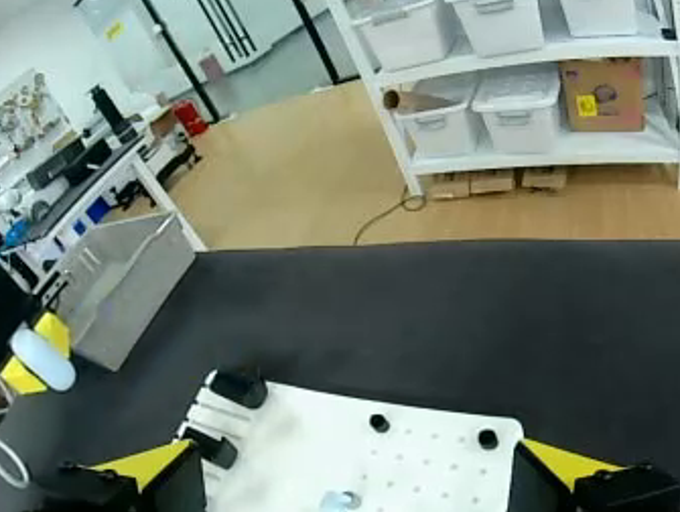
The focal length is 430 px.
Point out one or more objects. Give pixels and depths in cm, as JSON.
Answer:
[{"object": "earbuds", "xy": [340, 504], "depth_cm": 23.3}]

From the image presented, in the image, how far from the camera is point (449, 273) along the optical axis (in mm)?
383

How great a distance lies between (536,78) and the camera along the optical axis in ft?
4.58

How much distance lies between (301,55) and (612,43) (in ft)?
9.99

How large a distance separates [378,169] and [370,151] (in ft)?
0.80

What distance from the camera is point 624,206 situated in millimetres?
1291

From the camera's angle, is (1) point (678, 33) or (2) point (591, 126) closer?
(1) point (678, 33)

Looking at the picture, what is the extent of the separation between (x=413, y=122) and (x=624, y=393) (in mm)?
1509

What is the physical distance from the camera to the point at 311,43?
3.48m

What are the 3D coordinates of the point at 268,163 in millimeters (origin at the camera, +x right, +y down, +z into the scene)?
(-487, -635, 2871)

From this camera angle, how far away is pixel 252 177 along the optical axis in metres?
2.81

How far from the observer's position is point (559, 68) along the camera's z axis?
1366 millimetres

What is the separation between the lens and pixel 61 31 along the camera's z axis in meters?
3.55

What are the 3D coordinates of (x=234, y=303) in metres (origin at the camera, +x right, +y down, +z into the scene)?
(-0.124, 0.055, 0.494)

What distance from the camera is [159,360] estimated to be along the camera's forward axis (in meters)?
0.48

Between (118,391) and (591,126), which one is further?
(591,126)

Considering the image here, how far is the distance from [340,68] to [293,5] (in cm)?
72.2

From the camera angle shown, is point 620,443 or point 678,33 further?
point 678,33
